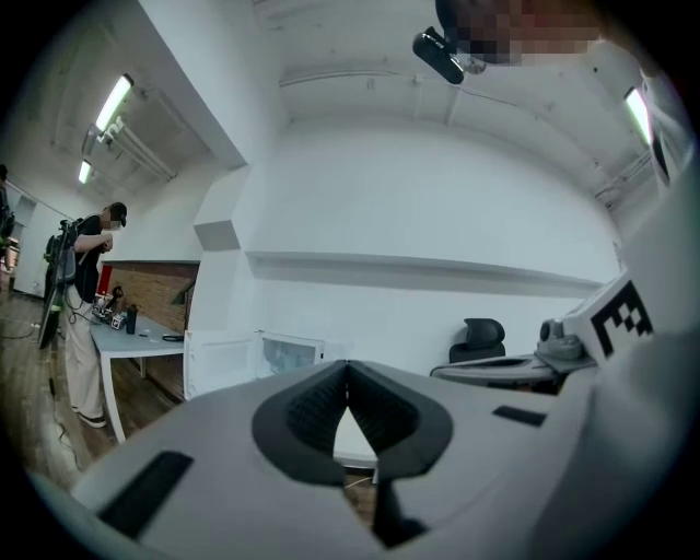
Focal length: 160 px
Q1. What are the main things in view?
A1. Gripper jaws, people, a table, a dark chair back, a black-and-white marker, white walls and a wooden floor.

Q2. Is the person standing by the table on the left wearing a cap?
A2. Yes, a dark cap.

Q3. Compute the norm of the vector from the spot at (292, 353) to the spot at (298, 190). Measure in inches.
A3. Estimated: 41.8 inches.

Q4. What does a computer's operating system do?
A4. It manages the computer's hardware and lets other programs run on it.

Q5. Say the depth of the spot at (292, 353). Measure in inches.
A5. Maybe 29.6 inches.

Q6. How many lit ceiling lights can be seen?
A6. Three lit ceiling lights can be seen.

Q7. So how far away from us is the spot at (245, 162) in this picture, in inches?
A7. 38.2 inches from the camera.

